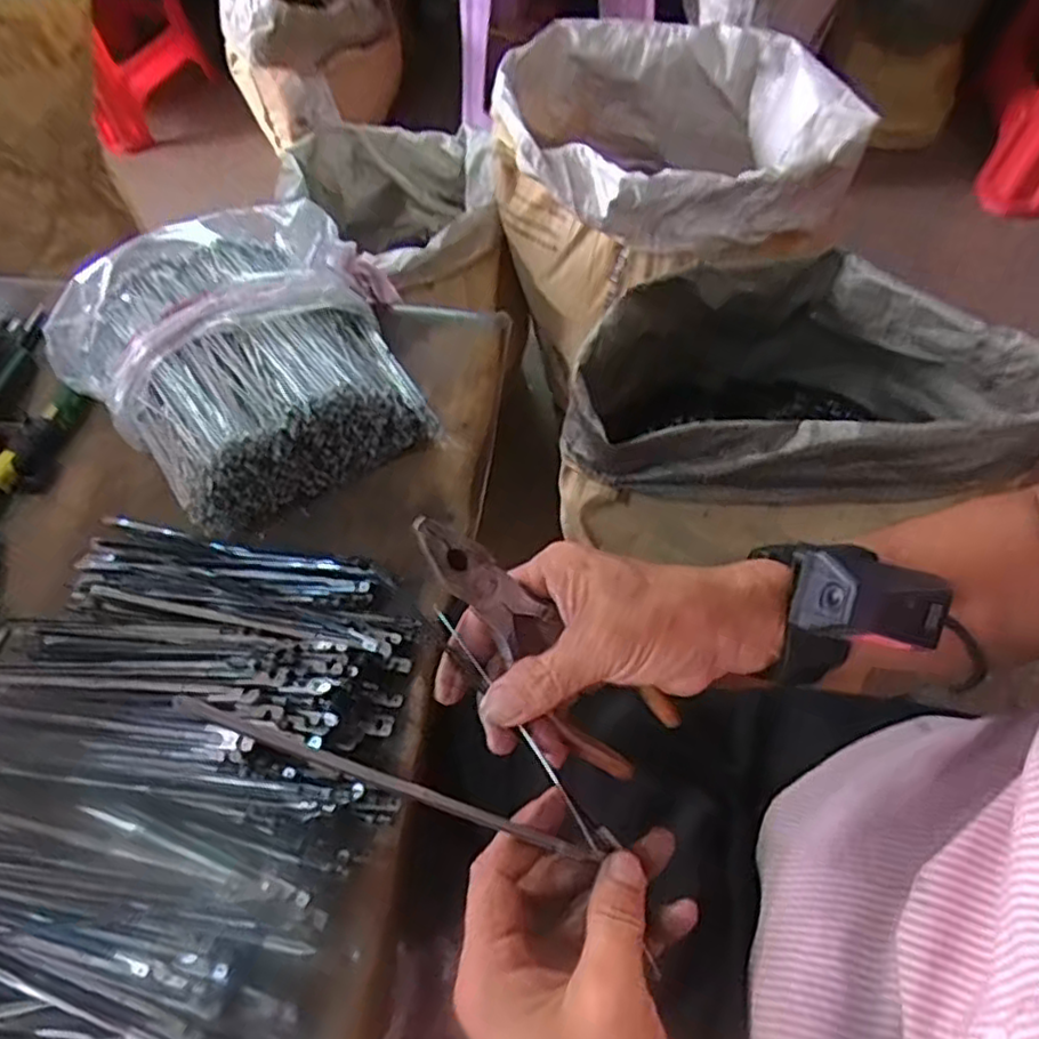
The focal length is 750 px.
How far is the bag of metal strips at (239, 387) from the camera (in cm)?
51.5
